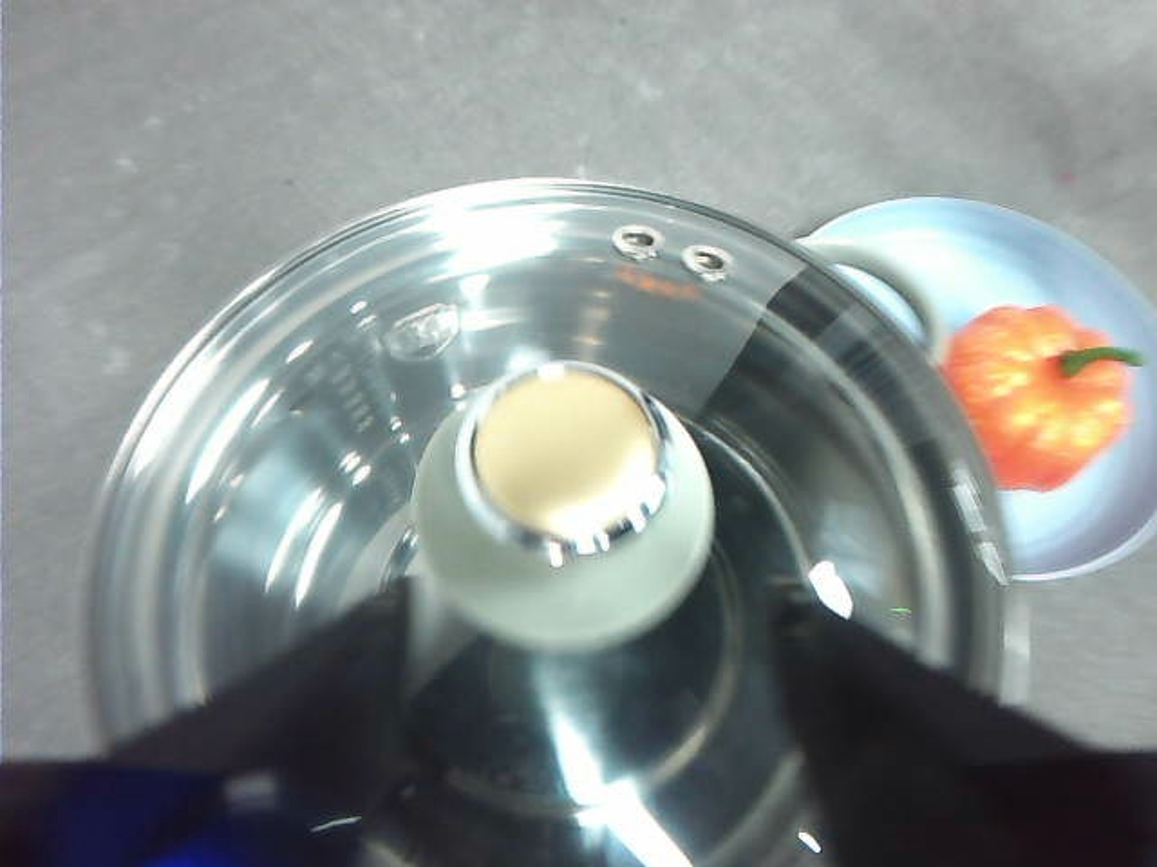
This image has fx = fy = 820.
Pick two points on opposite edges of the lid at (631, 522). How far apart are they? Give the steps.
True size ≈ 24.4 cm
Edge pixels: (102, 518), (997, 526)
Apparent size = sqrt((997 - 102)^2 + (526 - 518)^2) = 895 px
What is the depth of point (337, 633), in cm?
10.7
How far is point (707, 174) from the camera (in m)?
0.468
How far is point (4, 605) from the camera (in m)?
0.343
